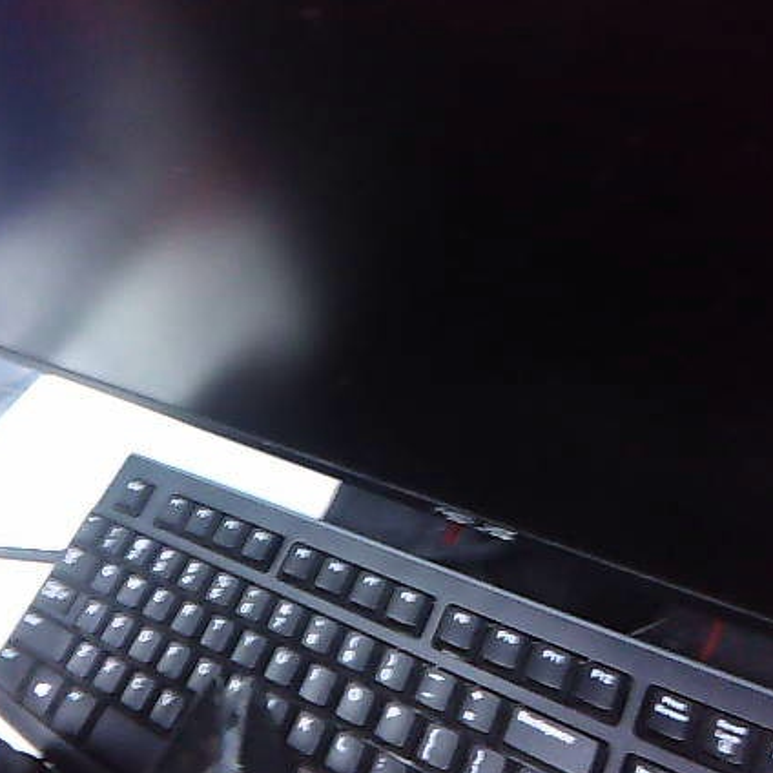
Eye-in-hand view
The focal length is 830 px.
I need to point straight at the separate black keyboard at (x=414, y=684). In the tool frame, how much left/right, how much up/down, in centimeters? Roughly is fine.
5 cm right, then 21 cm down.
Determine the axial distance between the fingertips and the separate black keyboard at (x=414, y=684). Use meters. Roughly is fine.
Roughly 0.16 m.
